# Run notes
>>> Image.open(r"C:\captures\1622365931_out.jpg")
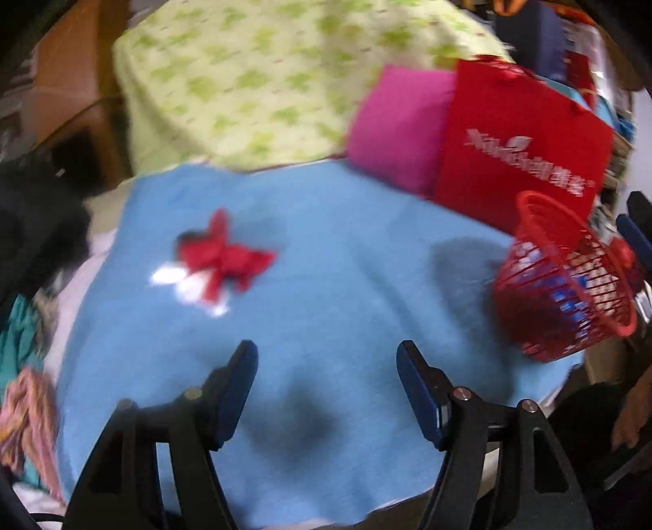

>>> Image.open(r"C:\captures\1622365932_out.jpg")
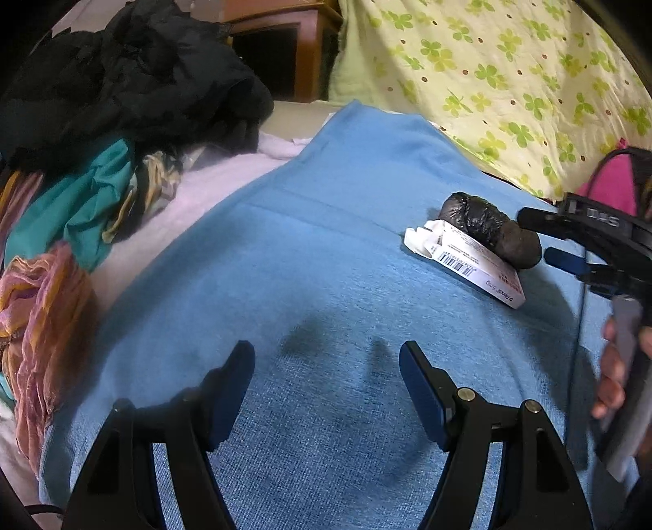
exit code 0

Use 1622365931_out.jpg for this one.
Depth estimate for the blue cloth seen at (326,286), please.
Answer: It's about 0.327m away.
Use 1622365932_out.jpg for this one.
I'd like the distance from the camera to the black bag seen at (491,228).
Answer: It's roughly 0.198m from the lens.
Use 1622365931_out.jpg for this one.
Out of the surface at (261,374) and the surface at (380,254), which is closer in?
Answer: The surface at (261,374) is nearer the lens.
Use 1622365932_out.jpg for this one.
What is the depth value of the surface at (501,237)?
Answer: The surface at (501,237) sits about 0.191m away.
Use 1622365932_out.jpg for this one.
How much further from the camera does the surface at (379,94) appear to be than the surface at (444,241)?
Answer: The surface at (379,94) sits 0.521m further back.
